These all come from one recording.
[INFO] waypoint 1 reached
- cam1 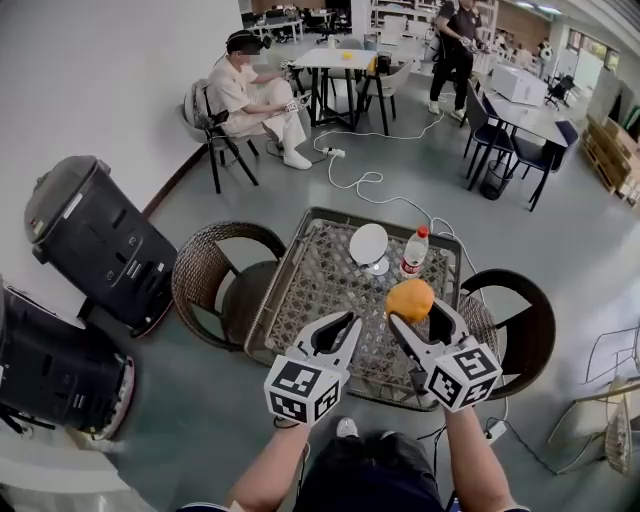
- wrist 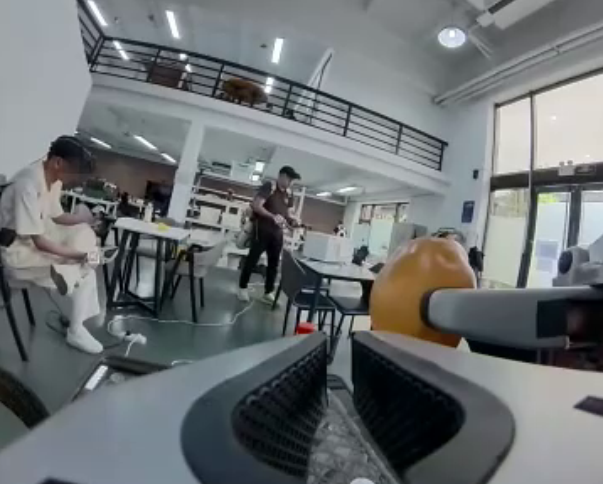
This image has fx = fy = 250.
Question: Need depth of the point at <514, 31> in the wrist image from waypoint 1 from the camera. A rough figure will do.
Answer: I'd say 2.7 m.

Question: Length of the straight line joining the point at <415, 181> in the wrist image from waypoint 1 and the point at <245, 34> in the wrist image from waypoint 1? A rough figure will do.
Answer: Close to 5.4 m.

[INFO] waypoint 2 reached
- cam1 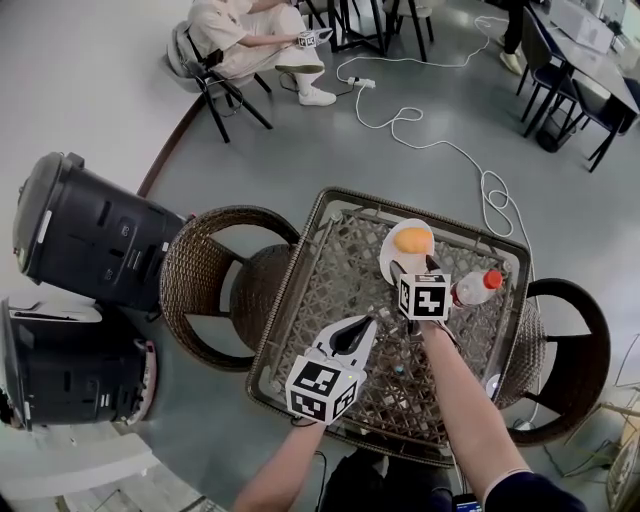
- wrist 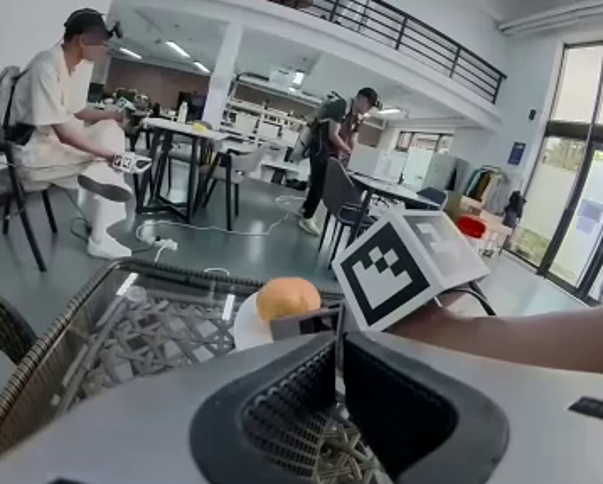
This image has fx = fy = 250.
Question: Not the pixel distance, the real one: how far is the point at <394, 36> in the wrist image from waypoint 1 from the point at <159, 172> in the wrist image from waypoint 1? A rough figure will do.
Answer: It's about 7.3 m.

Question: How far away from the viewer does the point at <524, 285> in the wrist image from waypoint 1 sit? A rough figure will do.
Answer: Its depth is about 3.2 m.

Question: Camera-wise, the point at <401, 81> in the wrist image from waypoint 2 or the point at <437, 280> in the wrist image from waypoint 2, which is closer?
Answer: It looks like the point at <437, 280> in the wrist image from waypoint 2 is nearer.

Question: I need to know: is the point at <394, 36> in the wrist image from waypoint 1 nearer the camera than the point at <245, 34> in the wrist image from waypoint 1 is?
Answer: yes

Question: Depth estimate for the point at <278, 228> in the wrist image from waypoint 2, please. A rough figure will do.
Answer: Approximately 2.4 m.

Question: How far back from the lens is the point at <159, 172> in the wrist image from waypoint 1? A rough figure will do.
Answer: 7.1 m.

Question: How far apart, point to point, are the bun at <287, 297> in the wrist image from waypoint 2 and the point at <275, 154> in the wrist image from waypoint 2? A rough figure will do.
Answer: My estimate is 4.1 m.

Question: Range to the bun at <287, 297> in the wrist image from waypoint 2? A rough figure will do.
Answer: That's 0.3 m.

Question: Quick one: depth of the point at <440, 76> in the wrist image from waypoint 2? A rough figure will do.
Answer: Depth: 3.4 m.

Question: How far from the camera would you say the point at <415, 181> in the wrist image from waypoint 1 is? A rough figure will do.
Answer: Maybe 4.7 m.

